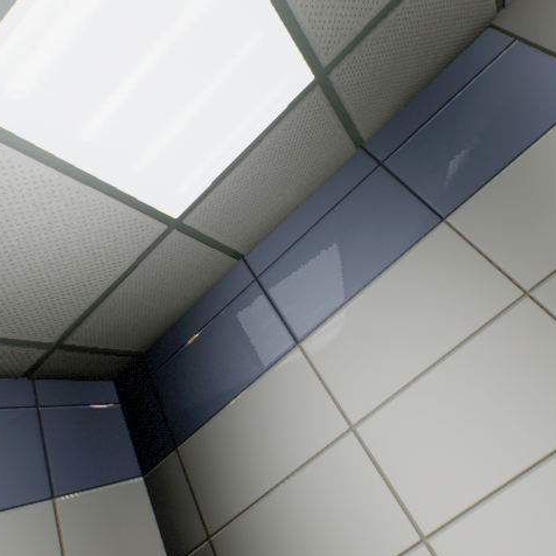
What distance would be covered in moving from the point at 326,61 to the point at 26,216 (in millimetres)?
1422

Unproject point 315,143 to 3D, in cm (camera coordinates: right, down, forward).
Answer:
(21, -73, 197)

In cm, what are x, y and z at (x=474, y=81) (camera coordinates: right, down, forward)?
(106, -107, 194)

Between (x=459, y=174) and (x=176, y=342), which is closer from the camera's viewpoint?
(x=459, y=174)

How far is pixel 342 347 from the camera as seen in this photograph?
1.95 meters

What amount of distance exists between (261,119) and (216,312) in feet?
4.04

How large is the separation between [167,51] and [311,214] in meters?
1.19

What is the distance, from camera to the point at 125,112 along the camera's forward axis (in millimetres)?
1377

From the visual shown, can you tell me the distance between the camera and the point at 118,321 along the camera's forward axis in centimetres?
226

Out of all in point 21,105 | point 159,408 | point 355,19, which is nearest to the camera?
point 21,105

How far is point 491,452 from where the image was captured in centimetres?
153

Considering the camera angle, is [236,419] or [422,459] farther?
[236,419]

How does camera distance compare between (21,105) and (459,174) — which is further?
(459,174)

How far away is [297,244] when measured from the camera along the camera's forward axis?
2.24m

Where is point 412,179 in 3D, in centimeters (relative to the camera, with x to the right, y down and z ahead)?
(73, -54, 198)

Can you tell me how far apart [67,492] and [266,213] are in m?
1.80

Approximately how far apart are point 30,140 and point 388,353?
67.4 inches

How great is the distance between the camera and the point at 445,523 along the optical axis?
1.56 m

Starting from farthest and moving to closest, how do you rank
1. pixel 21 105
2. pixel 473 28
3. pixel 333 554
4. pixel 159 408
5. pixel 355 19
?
pixel 159 408, pixel 473 28, pixel 333 554, pixel 355 19, pixel 21 105

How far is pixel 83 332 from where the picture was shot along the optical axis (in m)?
2.17

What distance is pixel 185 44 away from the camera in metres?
1.30

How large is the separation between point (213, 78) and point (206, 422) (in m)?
1.82

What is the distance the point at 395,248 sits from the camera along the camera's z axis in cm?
194
